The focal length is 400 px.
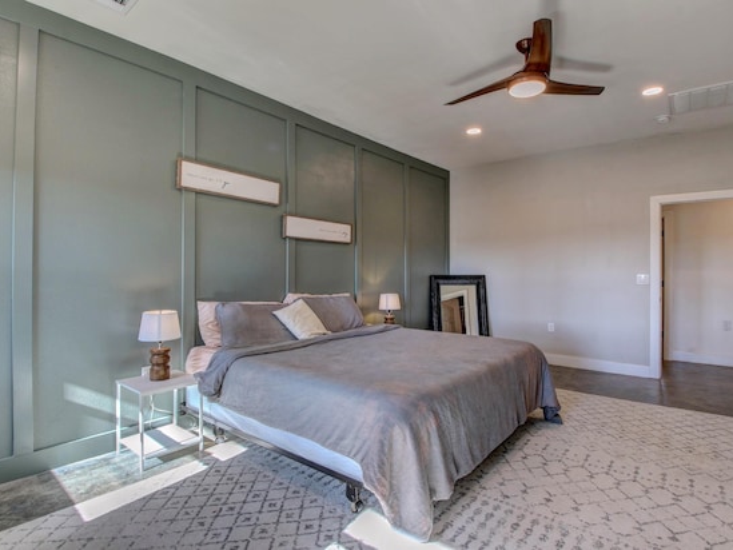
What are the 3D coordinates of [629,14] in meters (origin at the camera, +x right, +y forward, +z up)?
(1.62, 2.40, 1.60)

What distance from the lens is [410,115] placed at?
4.07m

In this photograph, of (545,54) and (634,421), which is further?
(634,421)

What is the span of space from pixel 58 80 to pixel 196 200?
1.09m

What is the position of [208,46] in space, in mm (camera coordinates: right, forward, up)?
(-1132, 2894, 1653)

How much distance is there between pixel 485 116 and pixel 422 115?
640mm

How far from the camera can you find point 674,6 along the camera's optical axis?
91.4 inches

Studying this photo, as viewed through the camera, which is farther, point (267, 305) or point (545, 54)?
point (267, 305)

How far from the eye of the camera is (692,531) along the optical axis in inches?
70.3

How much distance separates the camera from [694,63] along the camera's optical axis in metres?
2.93

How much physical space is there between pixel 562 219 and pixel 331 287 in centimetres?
320

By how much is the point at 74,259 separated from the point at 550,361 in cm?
524

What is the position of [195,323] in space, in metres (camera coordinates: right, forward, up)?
(-1.35, 3.18, -0.38)

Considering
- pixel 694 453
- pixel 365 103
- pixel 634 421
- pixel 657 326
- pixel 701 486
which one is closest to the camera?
pixel 701 486

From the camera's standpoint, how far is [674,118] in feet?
13.0

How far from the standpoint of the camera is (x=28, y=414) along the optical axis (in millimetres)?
2411

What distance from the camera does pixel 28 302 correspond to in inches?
95.0

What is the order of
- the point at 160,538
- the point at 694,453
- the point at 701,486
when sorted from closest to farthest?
the point at 160,538, the point at 701,486, the point at 694,453

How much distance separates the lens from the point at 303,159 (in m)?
4.07

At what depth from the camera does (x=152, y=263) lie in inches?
116

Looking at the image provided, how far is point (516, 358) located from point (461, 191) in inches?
152

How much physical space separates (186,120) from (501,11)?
7.83ft
